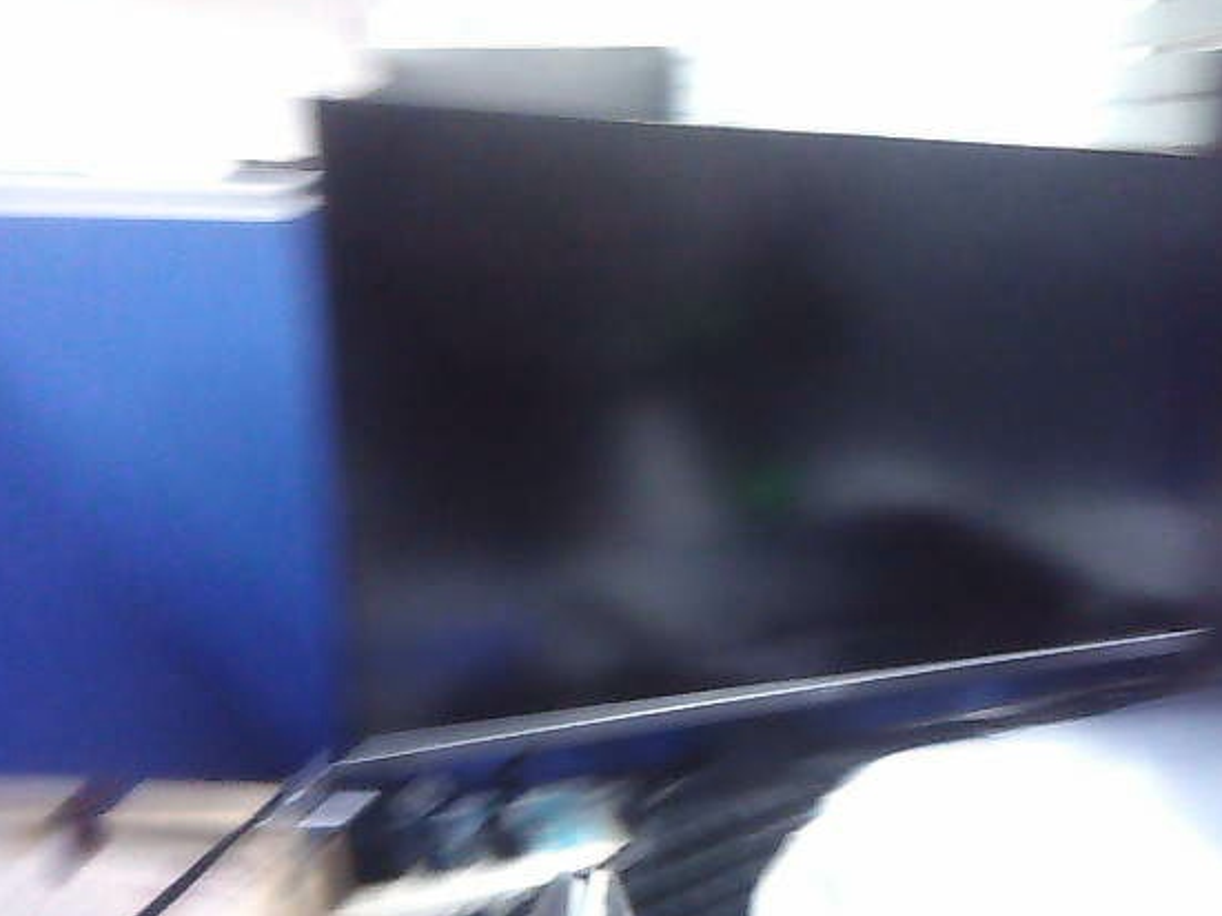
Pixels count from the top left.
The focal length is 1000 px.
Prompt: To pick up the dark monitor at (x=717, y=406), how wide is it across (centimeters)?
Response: It's about 33.3 centimeters across.

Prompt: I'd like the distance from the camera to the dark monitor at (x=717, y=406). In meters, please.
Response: The depth is 0.587 meters.

